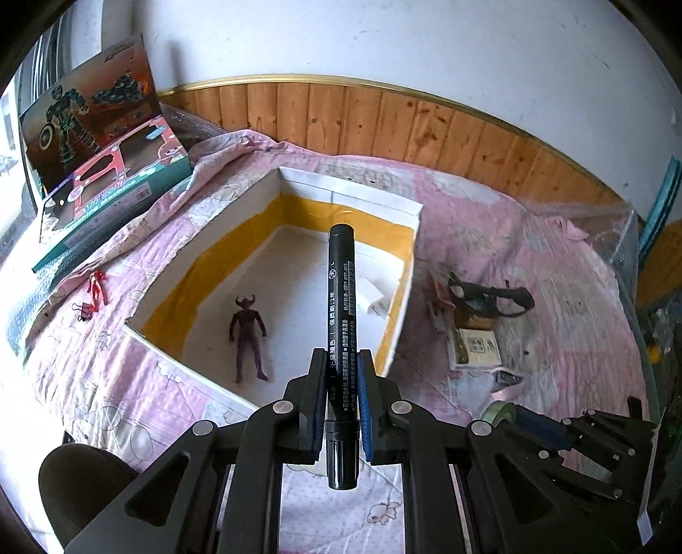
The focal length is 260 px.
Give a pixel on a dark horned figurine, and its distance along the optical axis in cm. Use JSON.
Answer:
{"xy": [249, 337], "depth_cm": 31.1}

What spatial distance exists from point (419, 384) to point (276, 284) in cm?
23.8

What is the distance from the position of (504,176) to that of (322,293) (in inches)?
25.26

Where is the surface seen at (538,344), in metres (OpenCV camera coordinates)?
(0.339, 0.095, 0.348)

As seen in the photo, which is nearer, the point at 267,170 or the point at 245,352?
the point at 245,352

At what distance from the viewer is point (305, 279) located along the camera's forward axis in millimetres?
383

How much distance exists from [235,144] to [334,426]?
0.718 m

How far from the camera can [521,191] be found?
24.26 inches

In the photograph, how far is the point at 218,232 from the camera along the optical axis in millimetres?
287

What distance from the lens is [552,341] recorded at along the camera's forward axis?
1.161 feet

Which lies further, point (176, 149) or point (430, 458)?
point (176, 149)

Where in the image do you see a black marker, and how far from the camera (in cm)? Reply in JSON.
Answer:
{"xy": [341, 324], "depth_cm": 12.2}

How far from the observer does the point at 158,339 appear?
230 millimetres

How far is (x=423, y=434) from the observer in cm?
6.6

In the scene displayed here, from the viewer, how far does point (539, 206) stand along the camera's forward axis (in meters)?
0.620

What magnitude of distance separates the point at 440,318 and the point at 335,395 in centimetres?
28.5

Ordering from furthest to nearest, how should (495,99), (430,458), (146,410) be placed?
(495,99)
(146,410)
(430,458)

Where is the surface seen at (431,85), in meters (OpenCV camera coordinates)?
(0.224, -0.501, 0.472)

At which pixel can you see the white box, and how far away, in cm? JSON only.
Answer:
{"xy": [375, 198], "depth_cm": 34.8}

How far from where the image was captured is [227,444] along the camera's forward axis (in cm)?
6.5
